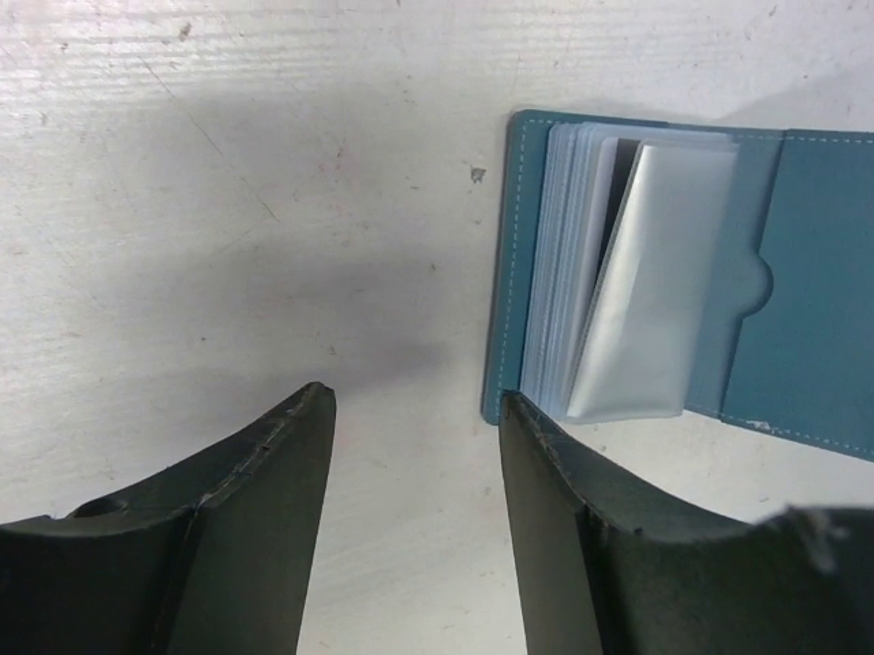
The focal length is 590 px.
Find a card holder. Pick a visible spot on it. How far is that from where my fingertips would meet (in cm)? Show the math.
Where the fingertips would meet: pixel (413, 402), depth ≈ 14.9 cm
Card holder: pixel (840, 242), depth ≈ 18.3 cm
Ahead = object depth - fingertip depth = 18.3 - 14.9 = 3.4 cm
Right of the fingertips ≈ 13.2 cm
Down from the fingertips ≈ -4.6 cm
Distance = √(ahead² + right² + down²) = √(3.4² + 13.2² + (-4.6)²) = 14.4 cm
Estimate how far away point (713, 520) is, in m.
0.07
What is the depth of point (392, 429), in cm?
19.7
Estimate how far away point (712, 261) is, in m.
0.20
